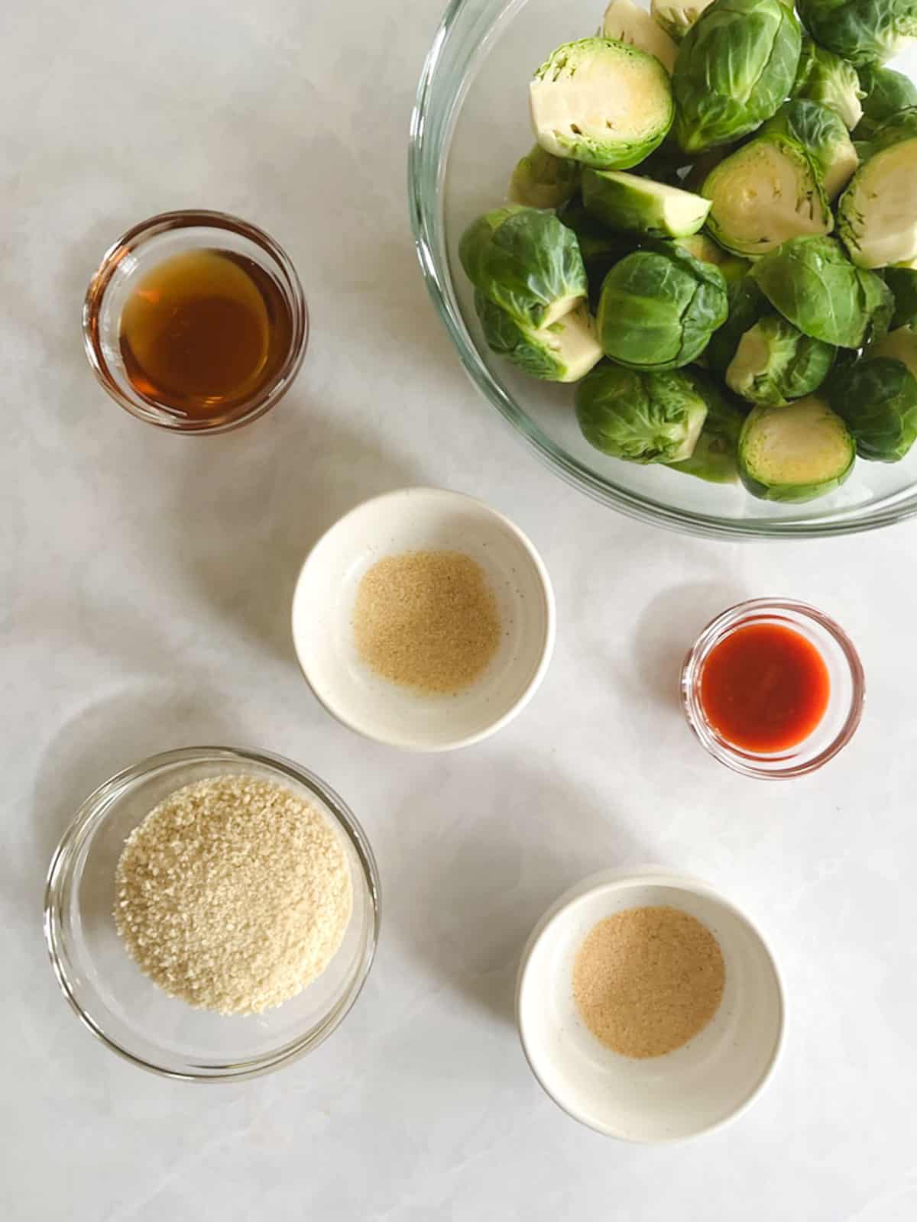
**Question:** Give me the depth of the white ceramic bowl located at (x=678, y=1073).
**Answer:** Roughly 18.6 inches from the viewpoint.

**Question:** How far does the brussels sprout located at (x=824, y=291) lie from the point of view of this shot?
**Answer:** It's roughly 15.2 inches from the lens.

**Question:** Is the small glass bowl of maple syrup located at (x=196, y=323) nearer the camera than the spot at pixel (x=797, y=182) is?
**Answer:** no

**Question:** Need depth of the spot at pixel (x=334, y=829) from the camera.
**Answer:** Looks like 18.2 inches.

**Question:** how far between the white ceramic bowl located at (x=678, y=1073) and the clear glass bowl of breadcrumbs located at (x=132, y=991)
**Answer:** 6.3 inches or so.

**Question:** From the camera, how far is the clear glass bowl of breadcrumbs located at (x=132, y=991)?
**Answer:** Close to 18.6 inches.

